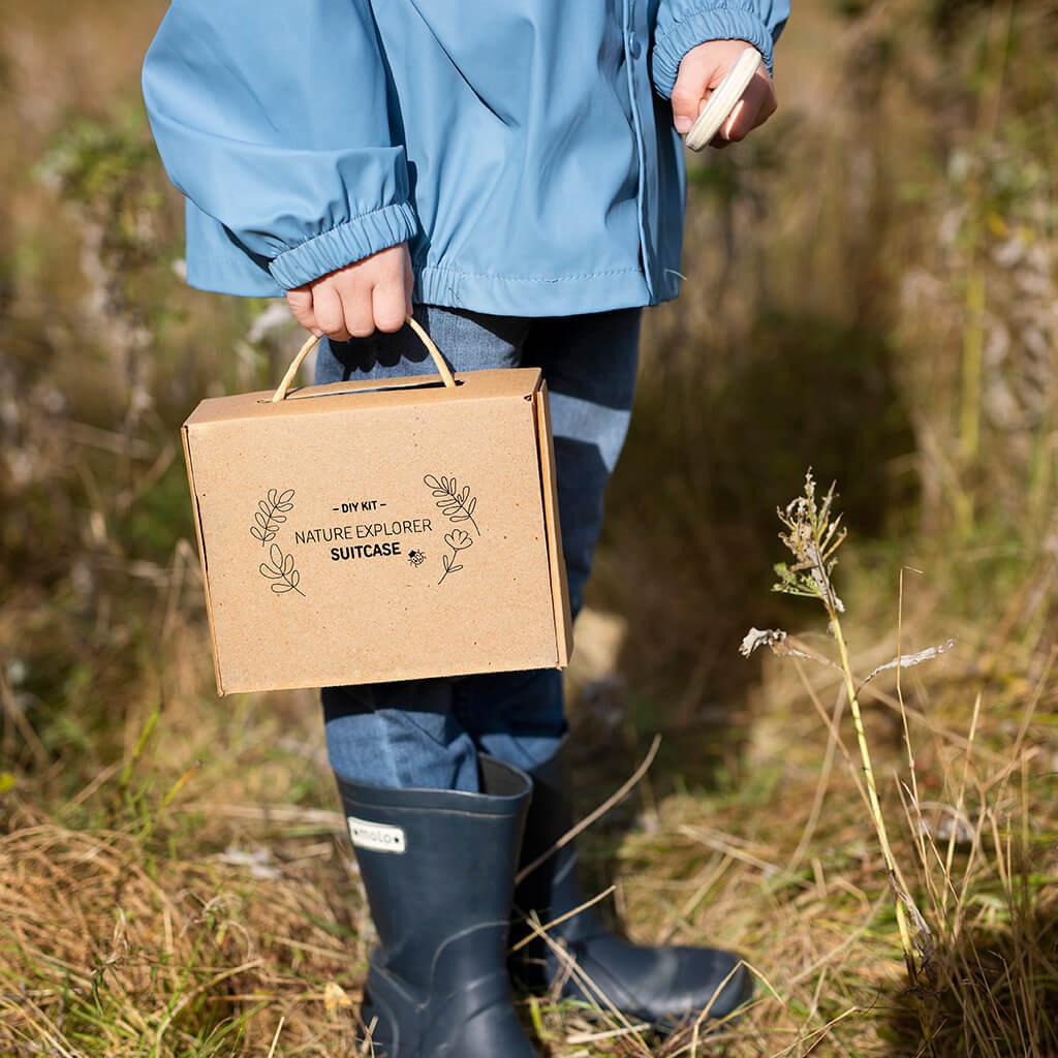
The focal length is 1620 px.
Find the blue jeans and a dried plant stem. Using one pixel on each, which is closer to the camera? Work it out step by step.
Blue jeans: at (583, 463), depth ≈ 113.3 cm
Dried plant stem: at (874, 801), depth ≈ 96.6 cm
Compare the depths: 96.6 < 113.3
Closer to the camera: dried plant stem
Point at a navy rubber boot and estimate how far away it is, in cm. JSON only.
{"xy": [597, 945], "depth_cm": 121.8}
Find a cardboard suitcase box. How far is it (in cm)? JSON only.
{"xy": [379, 530], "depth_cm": 95.0}
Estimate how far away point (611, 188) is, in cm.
96.8
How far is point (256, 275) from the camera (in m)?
0.997
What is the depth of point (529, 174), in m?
0.949
